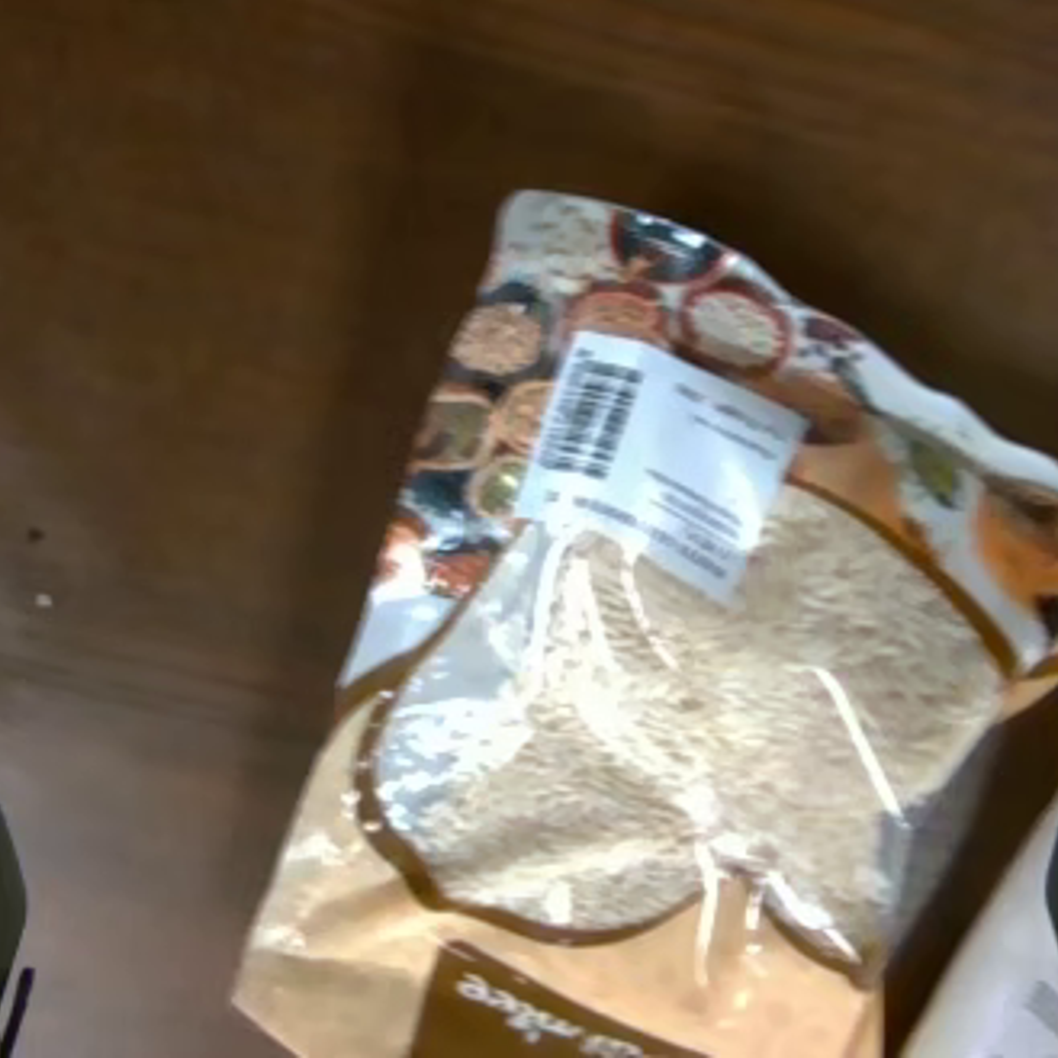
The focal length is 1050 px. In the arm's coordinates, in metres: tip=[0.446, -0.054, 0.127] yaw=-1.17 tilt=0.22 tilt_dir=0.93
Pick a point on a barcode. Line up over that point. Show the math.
Barcode: pixel (599, 387)
Spot straight below the gripper: (608, 498)
Gap right in the image ~ -0.002 m
Gap up in the image ~ 0.023 m
Image right, in the arm's axes = (cos(yaw), sin(yaw)) = (cos(-1.17), sin(-1.17)) = (0.390, -0.921)
Image up, in the arm's axes = (-sin(yaw), cos(yaw)) = (0.921, 0.390)
Move = gap right * image right + gap up * image up = -0.002 * (0.390, -0.921) + 0.023 * (0.921, 0.390) = (0.020, 0.011) m
Target = tip + move = (0.446, -0.054) + (0.020, 0.011) = (0.466, -0.043) m
Distance to move = sqrt(0.020**2 + 0.011**2) = 0.023 m
Lined up before moving (within 0.02 m)? 0.023 >= 0.02, so no
